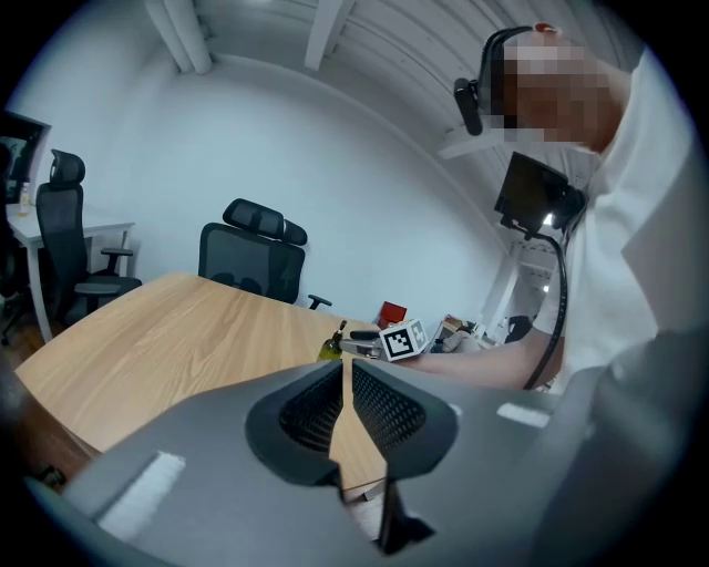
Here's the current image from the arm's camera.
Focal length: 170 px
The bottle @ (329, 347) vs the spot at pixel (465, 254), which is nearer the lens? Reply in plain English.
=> The bottle @ (329, 347) is closest.
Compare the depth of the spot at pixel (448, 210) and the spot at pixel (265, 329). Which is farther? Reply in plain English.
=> the spot at pixel (448, 210)
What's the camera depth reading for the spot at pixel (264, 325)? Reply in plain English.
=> Estimated at 54.3 cm.
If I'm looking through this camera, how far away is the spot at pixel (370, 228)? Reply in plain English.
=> About 153.2 cm from the camera.
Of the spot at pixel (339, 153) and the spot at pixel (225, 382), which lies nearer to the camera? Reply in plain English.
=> the spot at pixel (225, 382)
